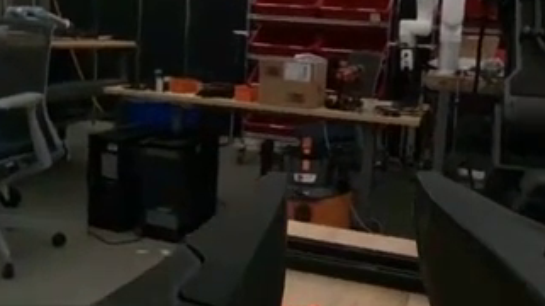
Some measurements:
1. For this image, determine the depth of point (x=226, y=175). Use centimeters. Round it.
approx. 357 cm
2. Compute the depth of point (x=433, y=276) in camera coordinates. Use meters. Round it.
approx. 0.09 m
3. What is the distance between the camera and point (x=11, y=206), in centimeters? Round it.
approx. 341 cm
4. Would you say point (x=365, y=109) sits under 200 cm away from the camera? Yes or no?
no
